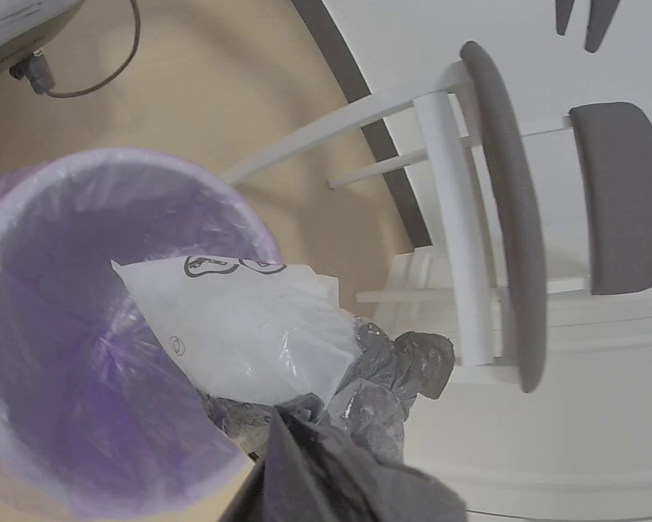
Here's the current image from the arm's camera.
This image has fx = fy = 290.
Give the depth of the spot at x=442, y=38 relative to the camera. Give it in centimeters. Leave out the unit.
76
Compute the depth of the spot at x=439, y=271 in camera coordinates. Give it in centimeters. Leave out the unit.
88
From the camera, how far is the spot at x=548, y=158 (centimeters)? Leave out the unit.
84
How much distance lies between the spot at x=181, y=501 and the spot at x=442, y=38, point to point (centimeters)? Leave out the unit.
115
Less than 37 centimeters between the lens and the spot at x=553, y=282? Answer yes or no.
No.
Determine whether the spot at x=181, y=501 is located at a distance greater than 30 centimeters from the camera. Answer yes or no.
No.
